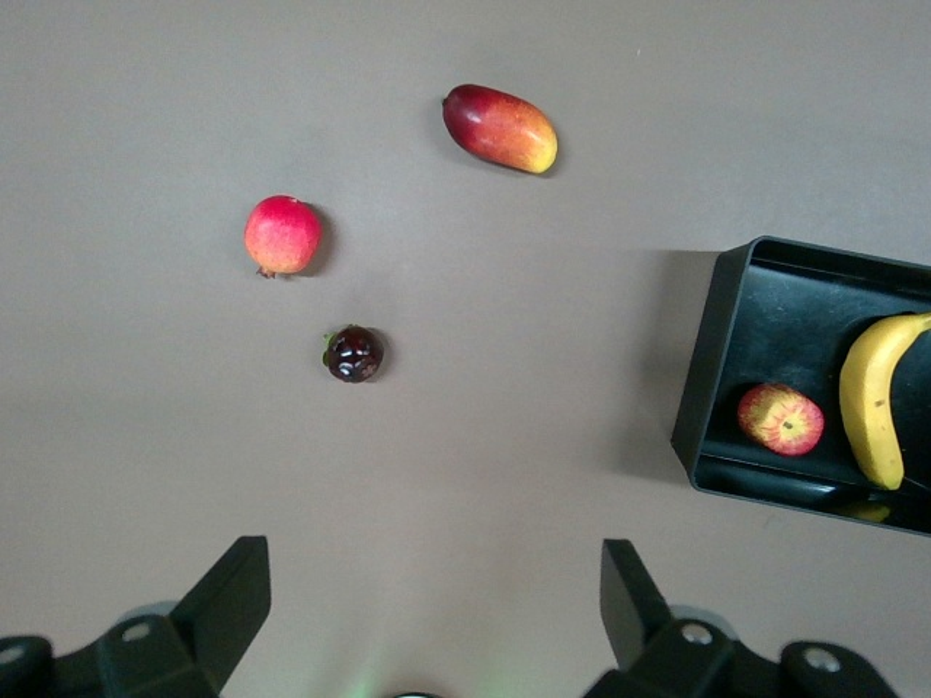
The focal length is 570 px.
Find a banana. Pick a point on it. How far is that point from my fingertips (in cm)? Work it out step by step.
Where the fingertips would meet: at (434, 568), depth ≈ 16.4 cm
Banana: at (870, 362), depth ≈ 56.2 cm
Forward = object depth - fingertip depth = 56.2 - 16.4 = 39.8 cm
Right of the fingertips ≈ 41.3 cm
Down from the fingertips ≈ -5.5 cm
Straight-line distance = sqrt(forward^2 + right^2 + down^2) = sqrt(39.8^2 + 41.3^2 + (-5.5)^2) = 57.6 cm
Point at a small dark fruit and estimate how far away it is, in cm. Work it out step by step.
Position in the image: (354, 355)
Edges: (344, 381), (362, 328)
Apparent size = sqrt((362 - 344)^2 + (381 - 328)^2) = 56 px
Actual size ≈ 6.0 cm
Depth = focal length * actual size / apparent size = 570 * 6.0 / 56 = 61.1 cm
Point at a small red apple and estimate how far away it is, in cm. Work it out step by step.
Position in the image: (777, 415)
Edges: (766, 447), (795, 390)
Apparent size = sqrt((795 - 766)^2 + (447 - 390)^2) = 64 px
Actual size ≈ 6.3 cm
Depth = focal length * actual size / apparent size = 570 * 6.3 / 64 = 56.1 cm
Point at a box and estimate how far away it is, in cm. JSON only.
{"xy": [790, 304], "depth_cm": 59.5}
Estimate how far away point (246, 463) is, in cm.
66.7
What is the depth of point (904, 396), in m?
0.603
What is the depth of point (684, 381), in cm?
61.8
